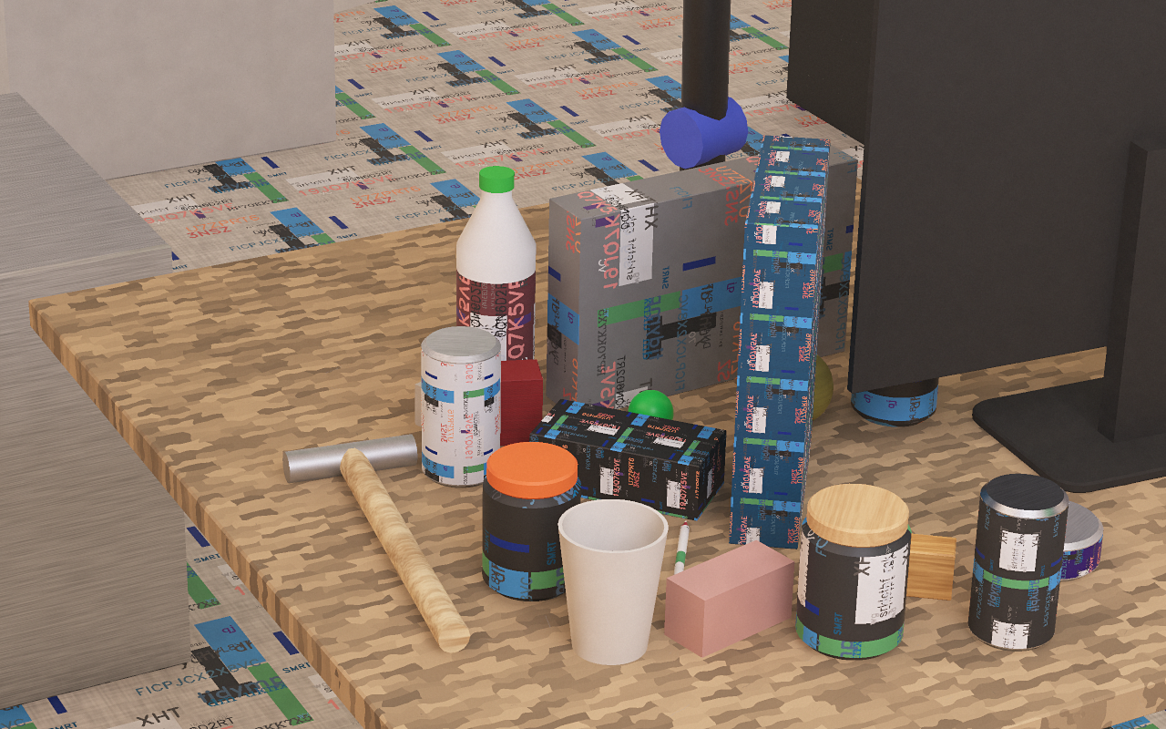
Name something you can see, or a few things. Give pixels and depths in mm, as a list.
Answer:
- can [460,405]: 2289 mm
- pen [681,549]: 2227 mm

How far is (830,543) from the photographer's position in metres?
2.058

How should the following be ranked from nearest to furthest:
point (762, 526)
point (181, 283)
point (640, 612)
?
point (640, 612), point (762, 526), point (181, 283)

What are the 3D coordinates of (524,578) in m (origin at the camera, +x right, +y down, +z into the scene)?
(-0.045, 0.165, 2.147)

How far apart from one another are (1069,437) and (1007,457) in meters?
0.060

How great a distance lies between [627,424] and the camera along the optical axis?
232.6cm

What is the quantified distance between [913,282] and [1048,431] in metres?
0.235

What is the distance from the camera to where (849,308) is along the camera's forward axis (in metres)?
2.667

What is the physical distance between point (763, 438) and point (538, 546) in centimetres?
20.7

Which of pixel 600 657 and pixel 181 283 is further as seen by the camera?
pixel 181 283

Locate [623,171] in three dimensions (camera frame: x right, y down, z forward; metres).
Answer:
(0.073, -0.345, 4.989)

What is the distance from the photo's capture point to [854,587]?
206.1 cm

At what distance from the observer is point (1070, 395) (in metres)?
2.484

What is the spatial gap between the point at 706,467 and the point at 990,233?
11.90 inches

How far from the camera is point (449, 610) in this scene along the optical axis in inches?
82.64

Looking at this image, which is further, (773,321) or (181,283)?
(181,283)

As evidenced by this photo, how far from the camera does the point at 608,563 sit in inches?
79.99

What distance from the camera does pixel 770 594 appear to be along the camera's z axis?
2.122 metres
